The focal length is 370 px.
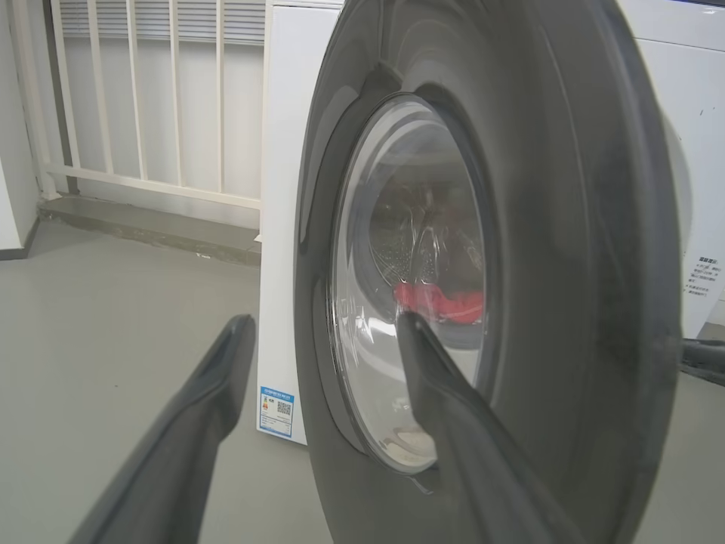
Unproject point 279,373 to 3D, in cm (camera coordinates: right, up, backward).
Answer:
(-14.2, -17.5, -62.5)

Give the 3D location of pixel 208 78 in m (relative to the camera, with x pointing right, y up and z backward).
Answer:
(-0.478, 0.605, -1.080)

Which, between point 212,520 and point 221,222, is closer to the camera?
point 212,520

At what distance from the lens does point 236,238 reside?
1.411 metres

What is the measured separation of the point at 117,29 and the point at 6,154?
0.615 m

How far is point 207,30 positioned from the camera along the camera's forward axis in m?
0.986

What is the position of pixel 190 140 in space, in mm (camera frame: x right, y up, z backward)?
(-584, 450, -1183)

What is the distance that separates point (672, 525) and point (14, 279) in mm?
1834

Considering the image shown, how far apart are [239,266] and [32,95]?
989 mm

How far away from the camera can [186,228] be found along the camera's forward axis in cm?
139.2

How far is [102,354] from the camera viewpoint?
0.846 meters

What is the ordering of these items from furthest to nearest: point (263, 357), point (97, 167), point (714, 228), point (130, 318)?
point (97, 167), point (130, 318), point (263, 357), point (714, 228)

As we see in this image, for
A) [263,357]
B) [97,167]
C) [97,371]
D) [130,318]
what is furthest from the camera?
[97,167]

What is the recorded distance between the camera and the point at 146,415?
70.7 centimetres

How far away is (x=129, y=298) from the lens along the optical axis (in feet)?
3.611

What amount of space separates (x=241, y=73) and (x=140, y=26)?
339mm

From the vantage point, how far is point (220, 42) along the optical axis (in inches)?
39.00

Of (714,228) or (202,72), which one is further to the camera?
(202,72)

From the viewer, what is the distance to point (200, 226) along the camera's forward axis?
4.657ft

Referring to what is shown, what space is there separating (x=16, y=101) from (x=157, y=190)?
61.0cm

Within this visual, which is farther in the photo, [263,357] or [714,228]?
[263,357]

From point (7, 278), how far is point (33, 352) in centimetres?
53.1

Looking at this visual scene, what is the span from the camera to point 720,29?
360 millimetres
